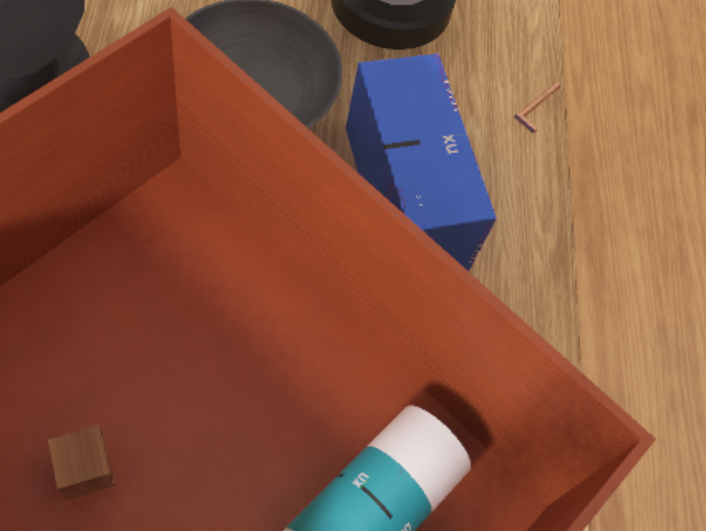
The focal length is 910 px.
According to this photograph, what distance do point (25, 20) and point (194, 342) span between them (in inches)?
9.98

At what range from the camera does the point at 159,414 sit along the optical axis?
25.30 inches

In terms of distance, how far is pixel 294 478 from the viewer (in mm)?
634

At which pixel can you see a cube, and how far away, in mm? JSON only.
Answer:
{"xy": [82, 463], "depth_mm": 589}

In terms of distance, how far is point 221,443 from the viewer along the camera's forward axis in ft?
2.095

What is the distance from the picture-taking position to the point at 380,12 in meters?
0.793

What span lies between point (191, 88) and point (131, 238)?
133mm

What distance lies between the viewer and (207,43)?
0.584 meters

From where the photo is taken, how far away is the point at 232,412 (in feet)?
2.131

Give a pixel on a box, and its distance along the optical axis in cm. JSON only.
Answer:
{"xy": [420, 151], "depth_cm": 66.6}

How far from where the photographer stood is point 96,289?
67.8cm

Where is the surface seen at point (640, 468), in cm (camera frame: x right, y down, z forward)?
(49.4, 34.8, 158.0)

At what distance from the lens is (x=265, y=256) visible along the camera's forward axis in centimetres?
70.8

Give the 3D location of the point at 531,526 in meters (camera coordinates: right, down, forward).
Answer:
(0.122, 0.179, 0.633)
